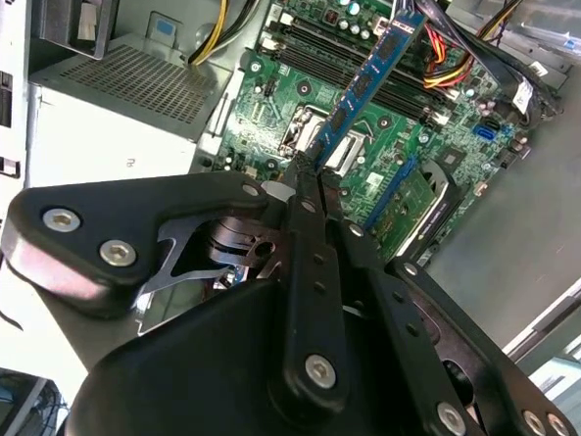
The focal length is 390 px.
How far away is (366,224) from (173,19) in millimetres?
247

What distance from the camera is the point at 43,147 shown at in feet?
0.634

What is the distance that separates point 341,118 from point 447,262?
277mm

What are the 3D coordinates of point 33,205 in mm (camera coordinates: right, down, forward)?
(-49, -2, 72)

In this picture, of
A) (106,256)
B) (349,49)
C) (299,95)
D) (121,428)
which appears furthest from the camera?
(299,95)

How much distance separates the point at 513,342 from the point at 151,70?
0.302 metres

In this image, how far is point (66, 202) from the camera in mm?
77

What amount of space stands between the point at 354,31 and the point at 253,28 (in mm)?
78

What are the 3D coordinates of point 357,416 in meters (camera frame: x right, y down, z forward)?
(0.012, 0.035, 0.068)

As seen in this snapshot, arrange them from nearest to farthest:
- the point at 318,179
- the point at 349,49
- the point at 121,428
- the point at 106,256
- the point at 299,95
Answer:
1. the point at 121,428
2. the point at 106,256
3. the point at 318,179
4. the point at 349,49
5. the point at 299,95

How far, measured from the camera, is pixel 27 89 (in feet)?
0.575

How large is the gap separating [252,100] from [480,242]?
0.787 feet

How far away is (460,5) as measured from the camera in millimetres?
291

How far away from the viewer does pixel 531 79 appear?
25.0cm

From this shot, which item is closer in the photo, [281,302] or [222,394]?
[222,394]

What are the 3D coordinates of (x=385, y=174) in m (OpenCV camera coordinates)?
(0.087, -0.040, 0.360)

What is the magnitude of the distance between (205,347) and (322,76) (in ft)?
0.920

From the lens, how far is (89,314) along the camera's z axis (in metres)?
0.069

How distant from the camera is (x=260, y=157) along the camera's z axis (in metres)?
0.351

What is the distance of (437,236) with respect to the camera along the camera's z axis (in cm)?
39.6

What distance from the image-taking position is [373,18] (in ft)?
0.923

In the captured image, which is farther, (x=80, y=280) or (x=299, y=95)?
(x=299, y=95)

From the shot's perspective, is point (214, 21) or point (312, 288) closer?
point (312, 288)
